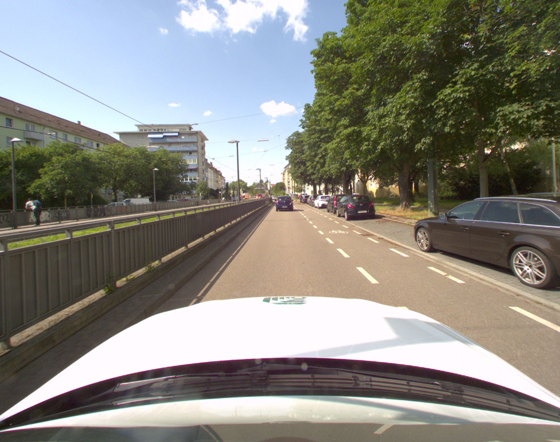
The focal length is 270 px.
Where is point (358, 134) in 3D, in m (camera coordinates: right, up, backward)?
(5.48, 5.97, -18.17)

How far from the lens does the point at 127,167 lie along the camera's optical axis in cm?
4081

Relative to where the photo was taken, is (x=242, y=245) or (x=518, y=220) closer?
(x=518, y=220)

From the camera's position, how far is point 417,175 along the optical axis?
25.8 m

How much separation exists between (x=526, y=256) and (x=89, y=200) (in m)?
43.4

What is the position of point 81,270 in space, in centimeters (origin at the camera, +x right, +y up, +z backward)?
(-234, -57, -323)

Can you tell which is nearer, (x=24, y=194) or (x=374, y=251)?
(x=374, y=251)

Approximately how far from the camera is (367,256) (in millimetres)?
6701

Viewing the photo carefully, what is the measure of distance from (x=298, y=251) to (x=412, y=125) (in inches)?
271

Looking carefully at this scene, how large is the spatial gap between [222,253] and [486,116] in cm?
964

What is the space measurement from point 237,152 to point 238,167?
0.90 m

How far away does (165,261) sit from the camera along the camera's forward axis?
5399 millimetres

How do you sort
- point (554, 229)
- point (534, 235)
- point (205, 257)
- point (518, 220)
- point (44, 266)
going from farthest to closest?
1. point (205, 257)
2. point (518, 220)
3. point (534, 235)
4. point (554, 229)
5. point (44, 266)

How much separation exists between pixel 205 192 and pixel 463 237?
70649 mm

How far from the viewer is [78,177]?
1083 inches

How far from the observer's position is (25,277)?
2527mm

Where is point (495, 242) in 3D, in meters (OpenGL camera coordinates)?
(3.90, -0.38, -4.89)

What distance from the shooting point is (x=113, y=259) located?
12.5 ft

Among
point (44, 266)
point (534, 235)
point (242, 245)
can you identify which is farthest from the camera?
point (242, 245)

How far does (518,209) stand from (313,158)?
2994cm

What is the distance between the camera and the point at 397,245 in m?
8.37

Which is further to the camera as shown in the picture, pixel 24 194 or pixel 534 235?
pixel 24 194

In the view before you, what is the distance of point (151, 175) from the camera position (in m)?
49.0
